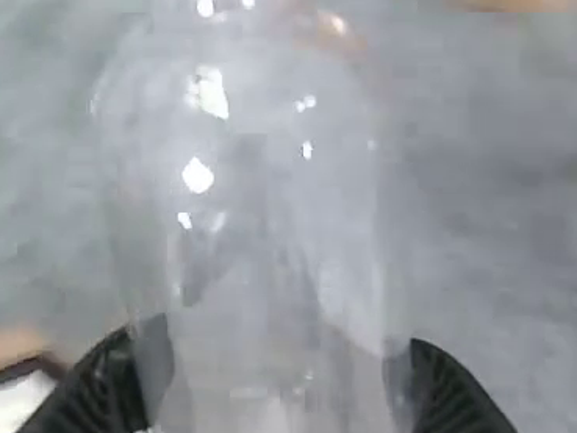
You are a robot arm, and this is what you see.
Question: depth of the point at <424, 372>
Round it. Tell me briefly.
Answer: The camera is separated from the point at <424, 372> by 12 centimetres.

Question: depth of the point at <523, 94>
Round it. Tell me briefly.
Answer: The camera is separated from the point at <523, 94> by 21 centimetres.

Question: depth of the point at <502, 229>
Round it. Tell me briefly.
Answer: The camera is separated from the point at <502, 229> by 22 centimetres.

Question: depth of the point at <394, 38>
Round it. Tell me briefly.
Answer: The camera is separated from the point at <394, 38> by 20 centimetres.

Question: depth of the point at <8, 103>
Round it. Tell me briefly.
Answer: The camera is separated from the point at <8, 103> by 21 centimetres.

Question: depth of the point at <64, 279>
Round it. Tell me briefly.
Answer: The camera is separated from the point at <64, 279> by 22 centimetres.

